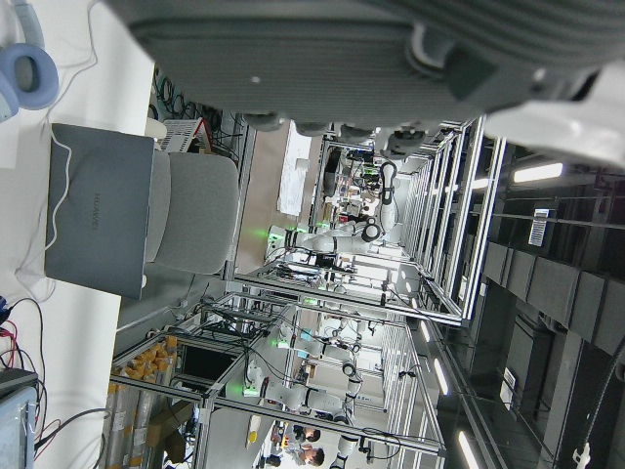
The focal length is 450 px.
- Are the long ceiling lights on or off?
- The ceiling lights are on.
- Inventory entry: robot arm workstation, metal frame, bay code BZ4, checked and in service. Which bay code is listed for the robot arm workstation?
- BZ4
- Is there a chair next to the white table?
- Yes, there is a grey chair beside the table.
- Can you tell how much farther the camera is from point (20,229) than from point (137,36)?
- approx. 74.1 cm
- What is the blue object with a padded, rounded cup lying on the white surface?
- A pair of headphones
